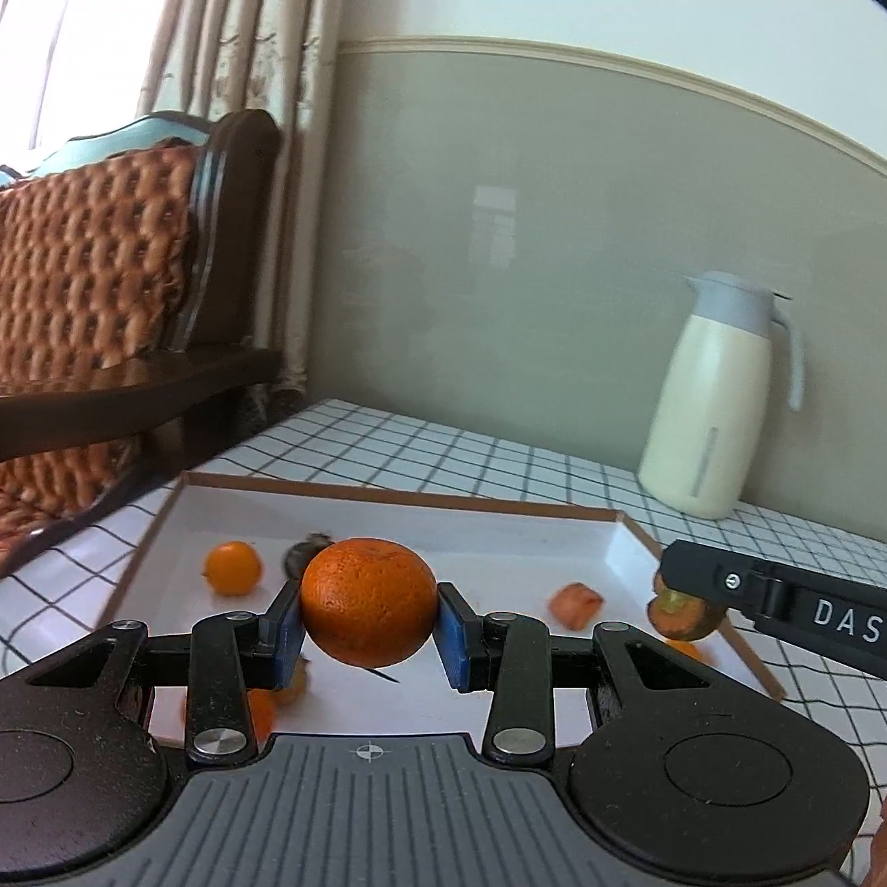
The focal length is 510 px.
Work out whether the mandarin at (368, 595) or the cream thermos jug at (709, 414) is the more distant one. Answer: cream thermos jug
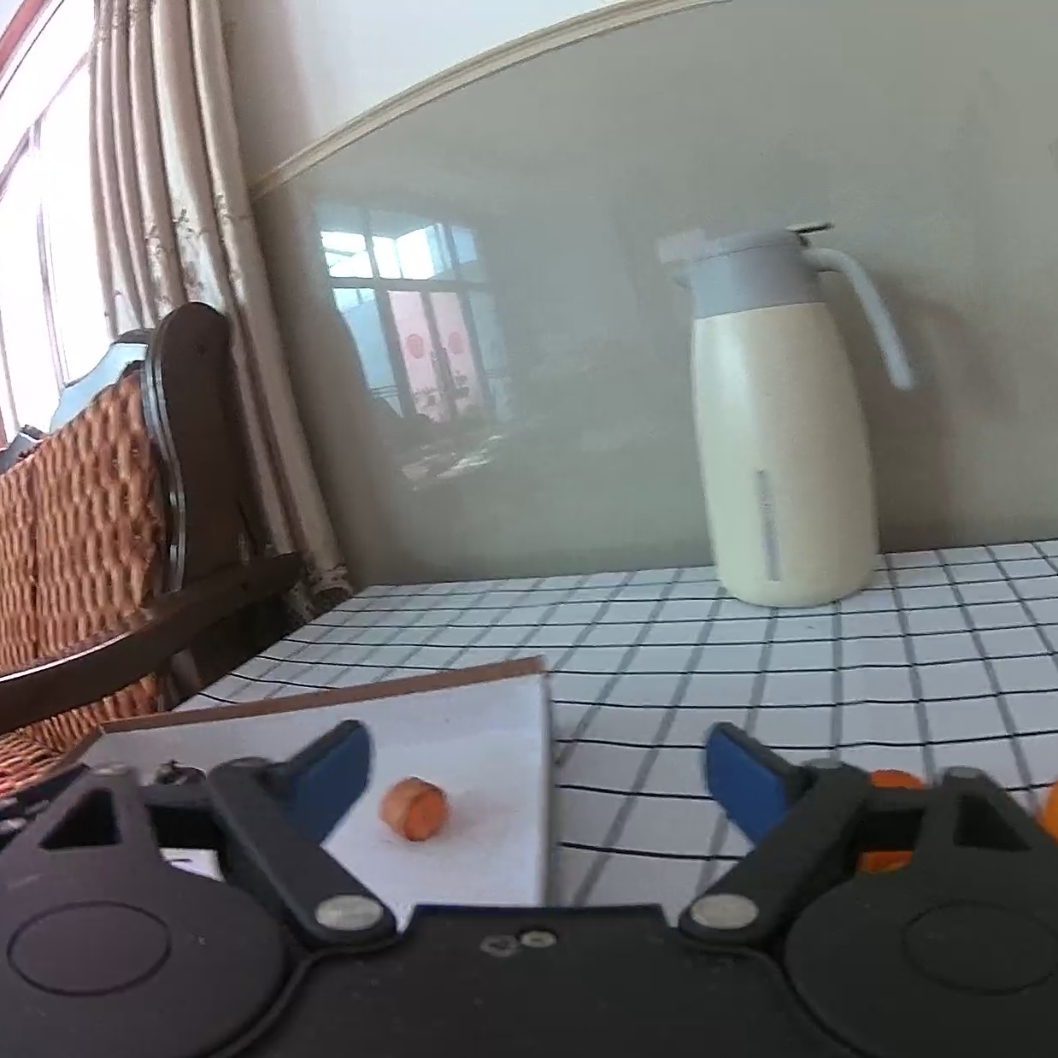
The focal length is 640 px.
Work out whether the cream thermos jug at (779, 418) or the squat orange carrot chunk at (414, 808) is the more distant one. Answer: cream thermos jug
